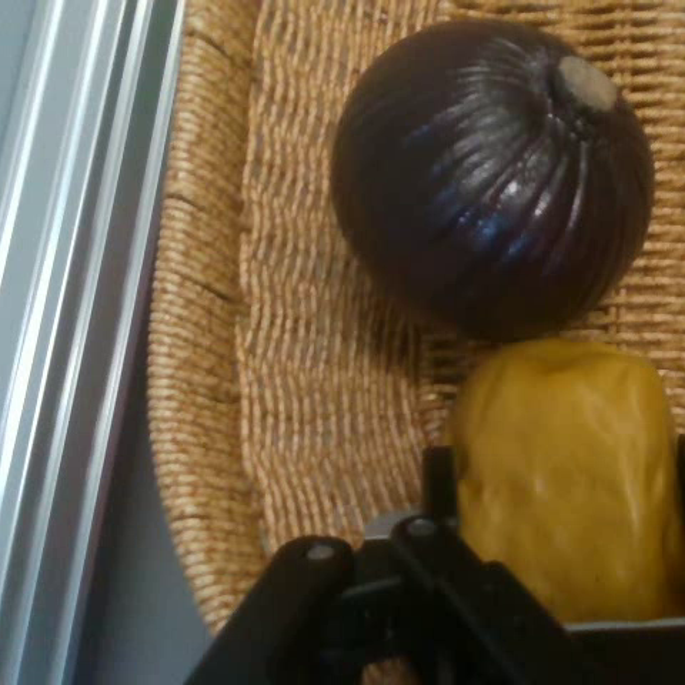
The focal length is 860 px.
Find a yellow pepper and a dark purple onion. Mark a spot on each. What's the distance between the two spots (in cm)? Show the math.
Yellow pepper: pixel (570, 485), depth ≈ 16.4 cm
Dark purple onion: pixel (494, 171), depth ≈ 17.1 cm
Offset across the image ≈ 6.3 cm
Depth offset = 17.1 - 16.4 = 0.7 cm
Total distance = √(offset across the image² + depth offset²) = √(6.3² + 0.7²) = 6.3 cm
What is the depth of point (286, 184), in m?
0.23
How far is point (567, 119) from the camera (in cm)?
17.4
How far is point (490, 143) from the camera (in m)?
0.17
